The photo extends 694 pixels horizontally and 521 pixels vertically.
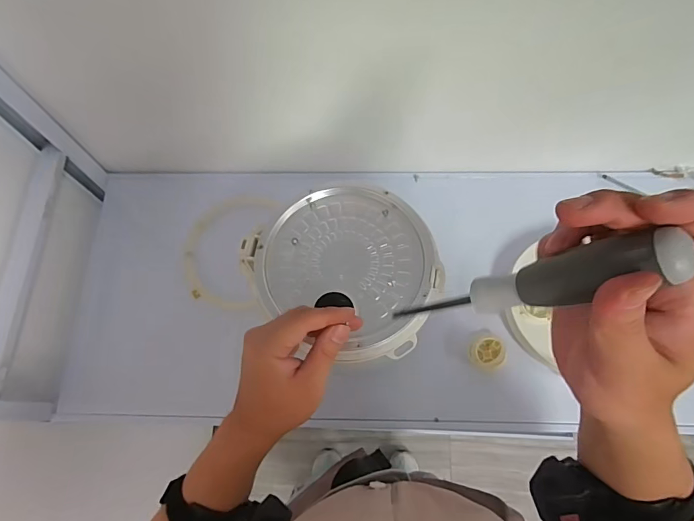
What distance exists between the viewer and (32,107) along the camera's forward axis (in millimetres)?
569

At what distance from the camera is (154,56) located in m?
0.617

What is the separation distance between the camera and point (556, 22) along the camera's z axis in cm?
69.9

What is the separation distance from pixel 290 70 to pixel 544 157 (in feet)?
1.578

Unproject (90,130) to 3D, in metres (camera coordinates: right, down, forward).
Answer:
(-0.370, -0.185, 0.618)

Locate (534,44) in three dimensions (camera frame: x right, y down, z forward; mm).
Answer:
(317, -364, 731)

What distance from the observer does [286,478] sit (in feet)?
4.239

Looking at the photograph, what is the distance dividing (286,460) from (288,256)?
42.60 inches

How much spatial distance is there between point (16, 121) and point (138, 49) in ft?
0.623

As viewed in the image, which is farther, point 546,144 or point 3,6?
point 546,144

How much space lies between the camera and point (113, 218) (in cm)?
73.8

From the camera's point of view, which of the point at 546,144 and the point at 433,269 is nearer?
the point at 433,269

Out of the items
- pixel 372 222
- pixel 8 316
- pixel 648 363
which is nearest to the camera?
pixel 648 363

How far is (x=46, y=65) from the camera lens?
54.2cm

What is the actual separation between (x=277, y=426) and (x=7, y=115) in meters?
0.557

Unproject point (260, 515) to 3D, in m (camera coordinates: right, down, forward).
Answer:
(-0.076, 0.225, 0.354)

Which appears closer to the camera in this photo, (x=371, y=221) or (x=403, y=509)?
(x=403, y=509)

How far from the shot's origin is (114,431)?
75.5 centimetres

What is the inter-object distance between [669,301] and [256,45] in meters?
0.646

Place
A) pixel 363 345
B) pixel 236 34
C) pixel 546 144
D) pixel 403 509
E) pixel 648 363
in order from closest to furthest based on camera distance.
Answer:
pixel 648 363 < pixel 403 509 < pixel 363 345 < pixel 236 34 < pixel 546 144

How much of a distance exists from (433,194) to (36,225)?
59.0 centimetres

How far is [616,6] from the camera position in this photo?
64.0 centimetres

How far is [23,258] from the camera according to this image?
567mm
